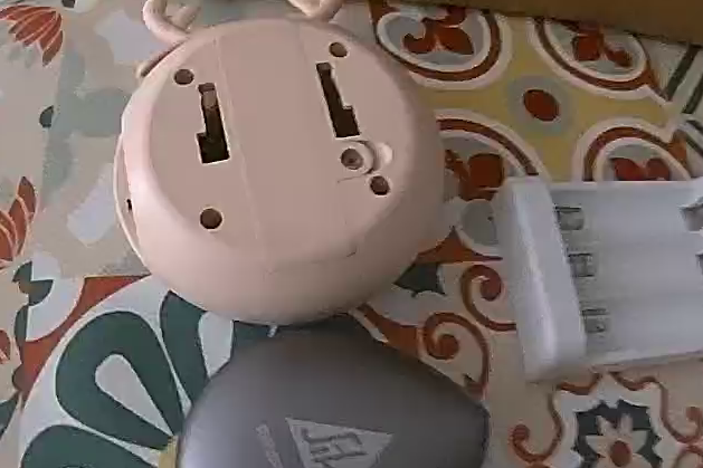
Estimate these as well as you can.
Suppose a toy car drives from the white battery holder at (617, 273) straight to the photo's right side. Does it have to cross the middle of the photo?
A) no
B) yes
A
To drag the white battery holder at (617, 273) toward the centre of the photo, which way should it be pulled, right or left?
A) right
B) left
B
